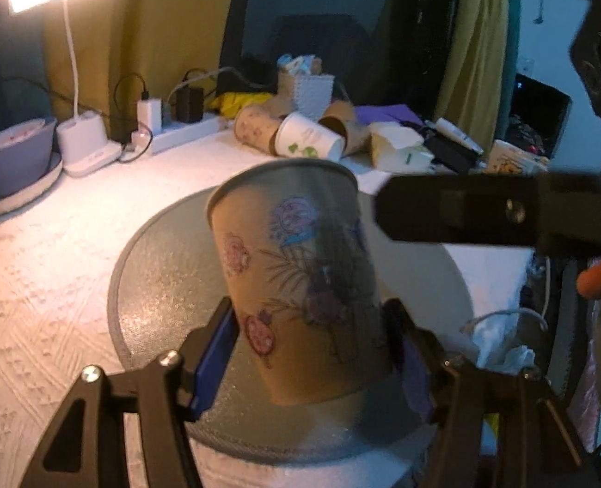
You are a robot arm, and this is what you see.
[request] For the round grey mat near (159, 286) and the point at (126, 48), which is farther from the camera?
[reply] The point at (126, 48)
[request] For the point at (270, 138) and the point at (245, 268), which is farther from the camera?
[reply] The point at (270, 138)
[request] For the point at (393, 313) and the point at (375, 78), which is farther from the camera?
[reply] The point at (375, 78)
